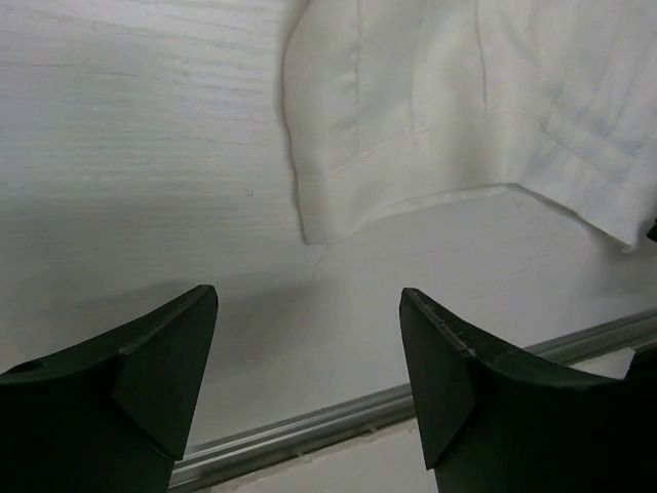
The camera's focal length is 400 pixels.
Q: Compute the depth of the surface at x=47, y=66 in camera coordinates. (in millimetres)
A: 128 millimetres
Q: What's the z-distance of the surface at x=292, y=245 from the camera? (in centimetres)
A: 18.9 centimetres
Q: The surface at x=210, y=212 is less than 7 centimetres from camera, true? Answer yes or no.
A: No
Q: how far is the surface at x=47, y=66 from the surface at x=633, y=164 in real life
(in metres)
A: 0.355 metres
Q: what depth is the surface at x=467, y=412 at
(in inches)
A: 3.2 inches
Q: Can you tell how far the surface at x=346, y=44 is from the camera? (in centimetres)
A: 15.7 centimetres
